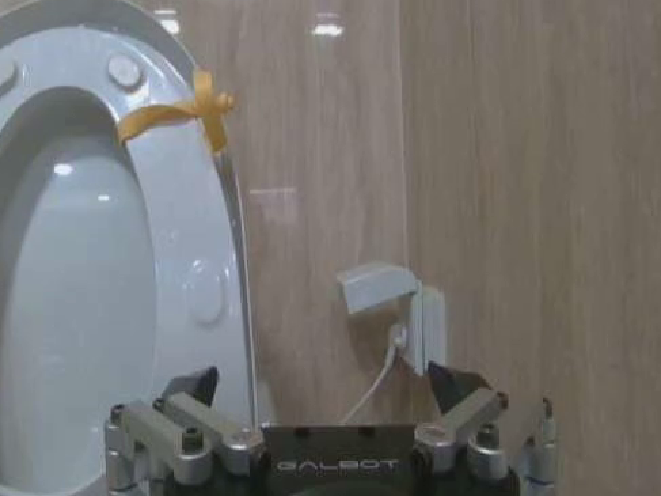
<question>What's the distance from my viewpoint to point (607, 268)? Reply in plain English.</question>
<answer>The depth is 37.6 centimeters.</answer>
<question>Range to point (151, 184)? Reply in plain English.</question>
<answer>Looks like 41.1 centimeters.</answer>
<question>Say the depth of point (82, 390). Reply in plain English.</question>
<answer>I'd say 42.3 centimeters.</answer>
<question>Which one's nearer, point (424, 209) or point (657, 295)? Reply in plain English.</question>
<answer>Point (657, 295) is the nearer one.</answer>
<question>What distance is point (372, 112) from the camera at? Reply in plain English.</question>
<answer>74.0 centimeters.</answer>
<question>If I'm looking through this camera, how far away is point (235, 71)? Reply in plain English.</question>
<answer>I'd say 71.2 centimeters.</answer>
<question>Between point (151, 184) and point (424, 209), what's the distance? Reply in plain English.</question>
<answer>About 46.1 centimeters apart.</answer>
